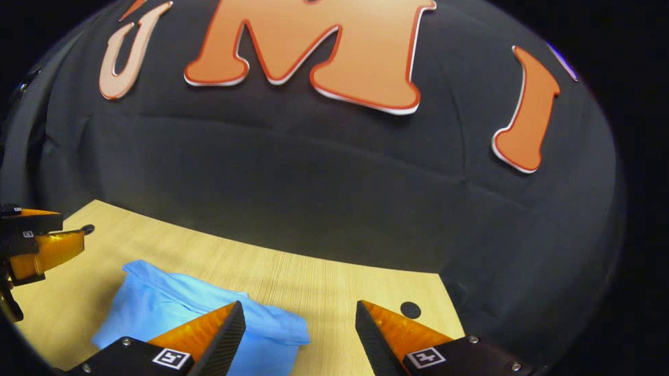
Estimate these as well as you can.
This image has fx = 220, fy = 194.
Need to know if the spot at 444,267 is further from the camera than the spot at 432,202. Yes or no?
Yes
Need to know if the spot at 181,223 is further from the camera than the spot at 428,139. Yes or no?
Yes
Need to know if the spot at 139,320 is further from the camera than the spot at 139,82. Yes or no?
No
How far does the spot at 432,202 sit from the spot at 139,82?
607 millimetres
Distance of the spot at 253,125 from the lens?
300 millimetres
